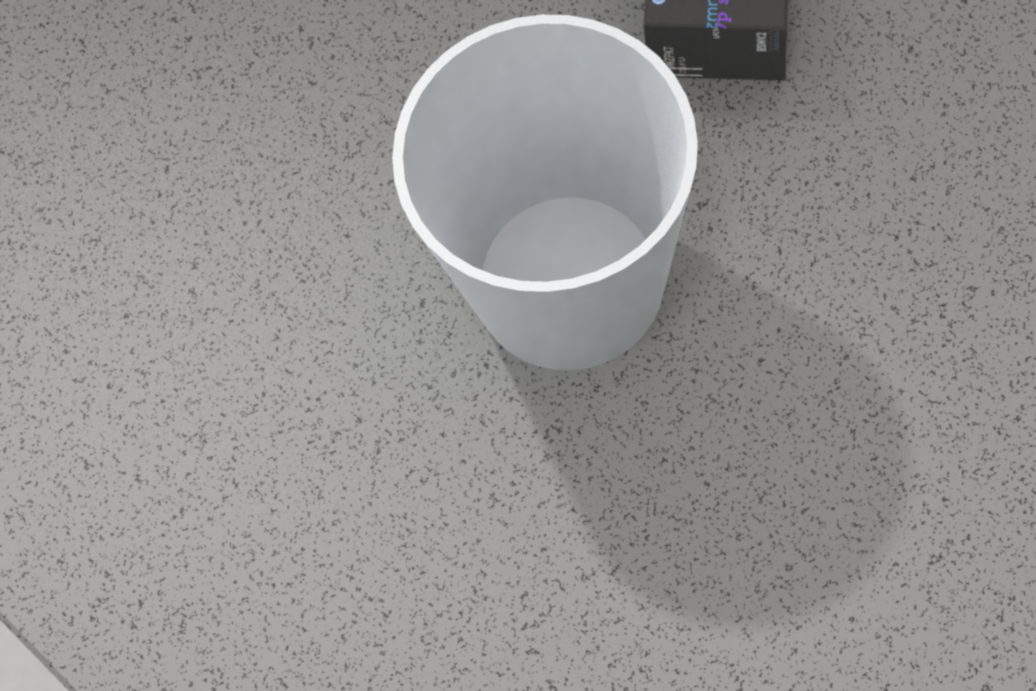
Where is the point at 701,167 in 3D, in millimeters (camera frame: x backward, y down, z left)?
(-865, -60, -62)

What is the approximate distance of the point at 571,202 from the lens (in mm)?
861

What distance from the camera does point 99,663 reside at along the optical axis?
2.696 ft

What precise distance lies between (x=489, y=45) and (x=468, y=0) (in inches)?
4.78

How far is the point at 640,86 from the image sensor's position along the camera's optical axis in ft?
2.57

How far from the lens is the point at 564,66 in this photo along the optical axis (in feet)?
2.61

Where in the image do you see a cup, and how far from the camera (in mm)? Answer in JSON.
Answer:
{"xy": [550, 182], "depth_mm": 852}

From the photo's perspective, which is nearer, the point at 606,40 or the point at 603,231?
the point at 606,40

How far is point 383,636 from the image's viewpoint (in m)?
0.82

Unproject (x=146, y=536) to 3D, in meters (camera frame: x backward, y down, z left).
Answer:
(-0.836, 0.062, 0.121)

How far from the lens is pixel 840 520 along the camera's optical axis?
0.82 metres

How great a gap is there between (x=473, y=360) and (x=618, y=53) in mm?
126

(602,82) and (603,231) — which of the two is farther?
(603,231)

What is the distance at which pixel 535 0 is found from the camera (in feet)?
2.93

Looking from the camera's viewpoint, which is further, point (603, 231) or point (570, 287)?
point (603, 231)

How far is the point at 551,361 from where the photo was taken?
0.83 meters

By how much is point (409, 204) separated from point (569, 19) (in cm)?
7.7

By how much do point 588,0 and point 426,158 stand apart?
0.13 meters
